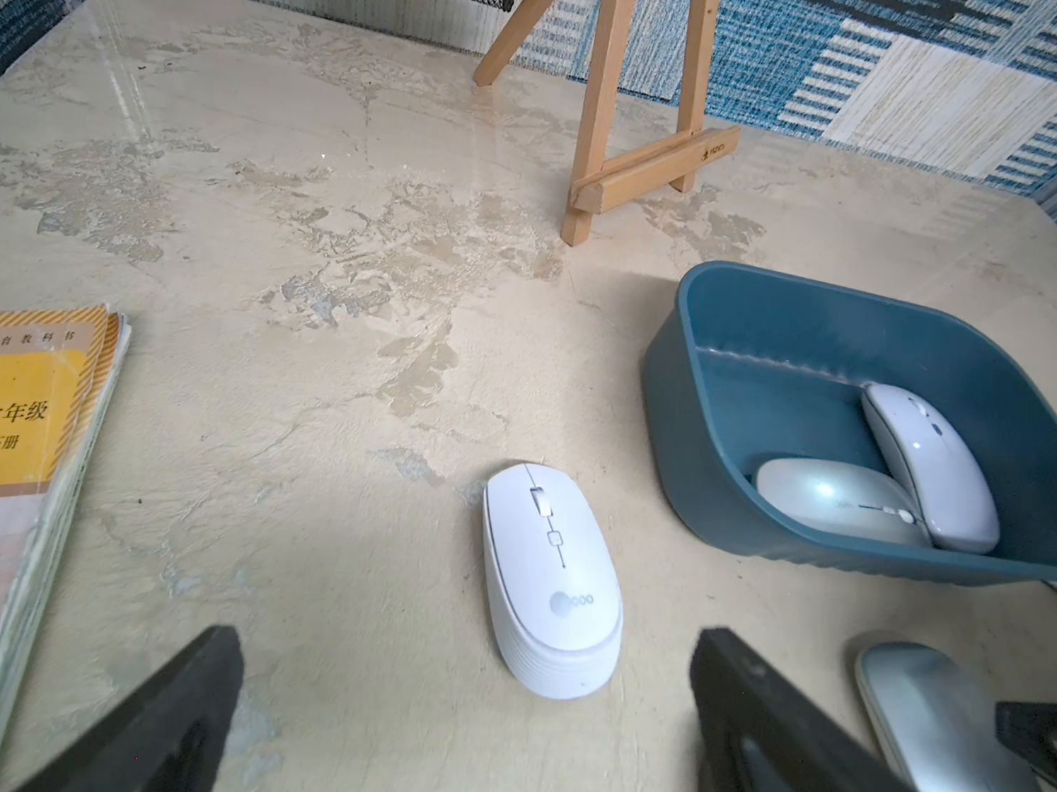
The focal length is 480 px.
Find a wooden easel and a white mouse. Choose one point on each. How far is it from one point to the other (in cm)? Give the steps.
Wooden easel: at (615, 182), depth ≈ 32.0 cm
White mouse: at (553, 591), depth ≈ 20.0 cm
Offset across the image ≈ 21.8 cm
Depth offset = 32.0 - 20.0 = 12.0 cm
Distance = sqrt(offset across the image^2 + depth offset^2) = sqrt(21.8^2 + 12.0^2) = 24.9 cm
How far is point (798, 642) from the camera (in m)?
0.244
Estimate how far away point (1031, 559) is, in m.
0.274
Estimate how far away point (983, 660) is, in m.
0.261
